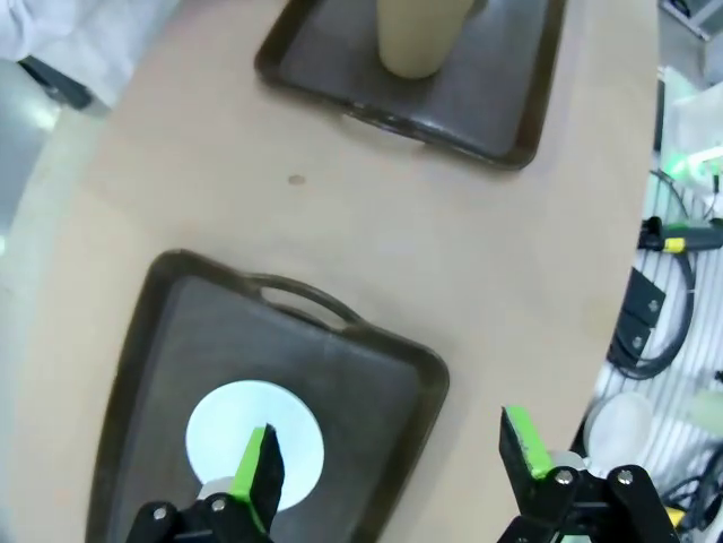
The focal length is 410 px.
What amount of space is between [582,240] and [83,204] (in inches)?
21.07

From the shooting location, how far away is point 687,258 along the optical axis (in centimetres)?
52.6

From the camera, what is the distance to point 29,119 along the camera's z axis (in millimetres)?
1245

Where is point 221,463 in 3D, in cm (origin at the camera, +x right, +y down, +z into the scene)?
(-11.6, 15.5, 30.7)

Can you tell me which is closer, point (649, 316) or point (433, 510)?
point (433, 510)

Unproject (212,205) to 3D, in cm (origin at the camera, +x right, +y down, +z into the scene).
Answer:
(-14.3, -7.0, 37.6)

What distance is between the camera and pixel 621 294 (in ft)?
1.239

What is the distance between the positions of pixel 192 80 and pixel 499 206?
0.348 m

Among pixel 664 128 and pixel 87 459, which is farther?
pixel 664 128

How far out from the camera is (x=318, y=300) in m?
0.339

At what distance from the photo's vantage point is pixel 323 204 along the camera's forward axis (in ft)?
1.240

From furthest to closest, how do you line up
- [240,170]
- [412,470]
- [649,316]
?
1. [649,316]
2. [240,170]
3. [412,470]

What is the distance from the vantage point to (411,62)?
1.157ft

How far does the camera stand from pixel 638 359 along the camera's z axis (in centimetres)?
50.8

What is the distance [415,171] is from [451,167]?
36 millimetres

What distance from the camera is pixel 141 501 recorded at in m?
0.355

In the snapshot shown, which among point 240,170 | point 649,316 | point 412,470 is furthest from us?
point 649,316

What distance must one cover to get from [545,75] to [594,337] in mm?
282

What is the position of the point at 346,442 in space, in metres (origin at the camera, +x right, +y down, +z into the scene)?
(-0.014, 0.153, 0.362)

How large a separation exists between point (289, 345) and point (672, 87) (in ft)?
2.560

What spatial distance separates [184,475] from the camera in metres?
0.357

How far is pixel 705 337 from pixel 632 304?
0.691ft
